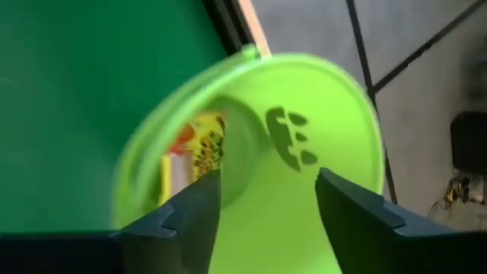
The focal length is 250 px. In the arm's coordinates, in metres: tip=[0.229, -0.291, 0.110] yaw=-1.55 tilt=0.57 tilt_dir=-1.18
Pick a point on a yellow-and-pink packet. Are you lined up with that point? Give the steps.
Yellow-and-pink packet: at (197, 152)
Spot straight below the gripper: (204, 147)
Error right in the image ~ -0.007 m
Error up in the image ~ -0.003 m
Image right, in the arm's axes = (cos(yaw), sin(yaw)) = (cos(-1.55), sin(-1.55)) = (0.021, -1.000)
Image up, in the arm's axes = (-sin(yaw), cos(yaw)) = (1.000, 0.021)
Move = error right * image right + error up * image up = -0.007 * (0.021, -1.000) + (-0.003) * (1.000, 0.021) = (-0.003, 0.007) m
New position = tip + move = (0.229, -0.291) + (-0.003, 0.007) = (0.226, -0.284) m
Distance to move = sqrt((-0.003)**2 + 0.007**2) = 0.008 m
Lined up (within 0.02 m)? 0.008 < 0.02, so yes
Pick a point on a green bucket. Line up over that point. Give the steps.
Green bucket: at (343, 99)
Spot straight below the gripper: (204, 147)
Error right in the image ~ 0.051 m
Error up in the image ~ 0.034 m
Image right, in the arm's axes = (cos(yaw), sin(yaw)) = (cos(-1.55), sin(-1.55)) = (0.021, -1.000)
Image up, in the arm's axes = (-sin(yaw), cos(yaw)) = (1.000, 0.021)
Move = error right * image right + error up * image up = 0.051 * (0.021, -1.000) + 0.034 * (1.000, 0.021) = (0.035, -0.050) m
New position = tip + move = (0.229, -0.291) + (0.035, -0.050) = (0.264, -0.341) m
Distance to move = sqrt(0.035**2 + (-0.050)**2) = 0.061 m
Already lined up (within 0.02 m)? 0.061 >= 0.02, so no
